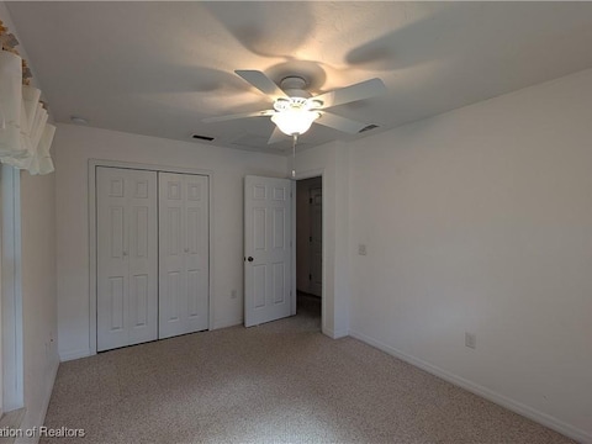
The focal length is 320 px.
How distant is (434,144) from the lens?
2798 mm

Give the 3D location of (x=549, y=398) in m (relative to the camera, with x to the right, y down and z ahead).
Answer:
(1.69, 1.18, 2.12)

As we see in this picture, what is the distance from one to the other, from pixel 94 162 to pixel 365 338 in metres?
3.35

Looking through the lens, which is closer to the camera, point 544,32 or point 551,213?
point 544,32

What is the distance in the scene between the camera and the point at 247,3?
1.33m

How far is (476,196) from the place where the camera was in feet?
8.27

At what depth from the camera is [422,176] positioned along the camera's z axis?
2.91 meters

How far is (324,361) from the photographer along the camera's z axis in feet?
9.92

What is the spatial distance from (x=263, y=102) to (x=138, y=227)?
1.99 metres

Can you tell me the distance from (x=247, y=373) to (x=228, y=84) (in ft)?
7.69

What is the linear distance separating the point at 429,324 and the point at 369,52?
231 cm

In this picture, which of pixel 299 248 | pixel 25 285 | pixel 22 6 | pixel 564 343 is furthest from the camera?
pixel 299 248

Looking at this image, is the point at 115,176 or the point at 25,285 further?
the point at 115,176

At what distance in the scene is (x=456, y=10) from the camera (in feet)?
4.55

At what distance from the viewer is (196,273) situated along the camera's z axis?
3.76 m

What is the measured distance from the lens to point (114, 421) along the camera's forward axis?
2139 mm

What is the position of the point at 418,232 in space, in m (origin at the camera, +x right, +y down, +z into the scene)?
(1.14, 0.10, 2.95)

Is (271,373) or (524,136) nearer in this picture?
(524,136)

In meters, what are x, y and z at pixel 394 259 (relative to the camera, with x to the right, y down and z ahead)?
(0.98, 0.38, 3.19)

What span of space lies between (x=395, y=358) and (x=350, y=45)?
2777 mm

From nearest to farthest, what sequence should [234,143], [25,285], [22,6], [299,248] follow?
[22,6] → [25,285] → [234,143] → [299,248]

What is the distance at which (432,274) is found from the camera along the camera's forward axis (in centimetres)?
284

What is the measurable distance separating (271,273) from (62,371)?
2.32 m
